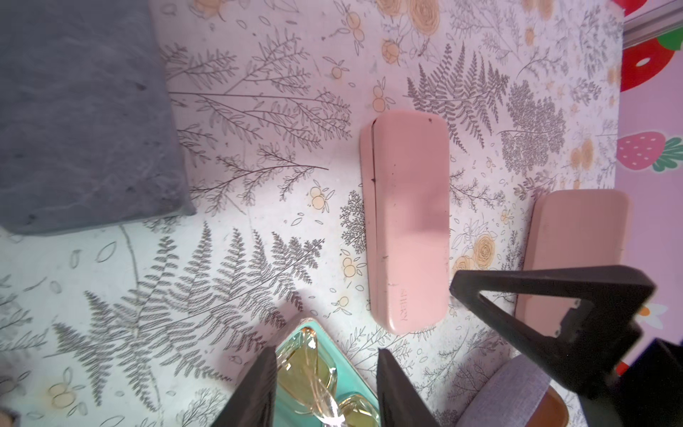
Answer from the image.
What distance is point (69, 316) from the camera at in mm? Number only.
127
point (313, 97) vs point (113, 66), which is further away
point (313, 97)
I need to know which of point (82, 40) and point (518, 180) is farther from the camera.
point (518, 180)
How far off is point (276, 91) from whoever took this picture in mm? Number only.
165
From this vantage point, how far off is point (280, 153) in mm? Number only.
169
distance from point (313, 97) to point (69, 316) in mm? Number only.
189
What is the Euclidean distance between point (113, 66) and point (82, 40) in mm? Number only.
12
